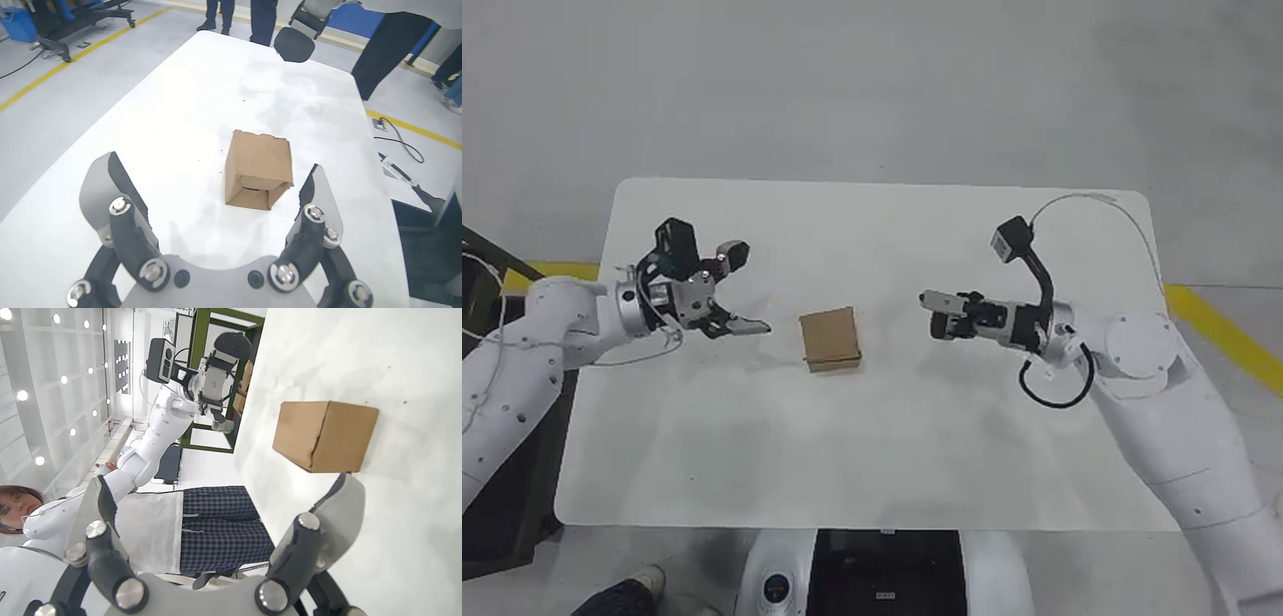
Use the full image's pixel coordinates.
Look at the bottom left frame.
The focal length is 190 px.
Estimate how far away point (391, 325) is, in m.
0.197
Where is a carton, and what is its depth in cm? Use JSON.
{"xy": [324, 436], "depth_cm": 21.7}
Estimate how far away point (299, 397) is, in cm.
36.9
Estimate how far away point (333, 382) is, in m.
0.287
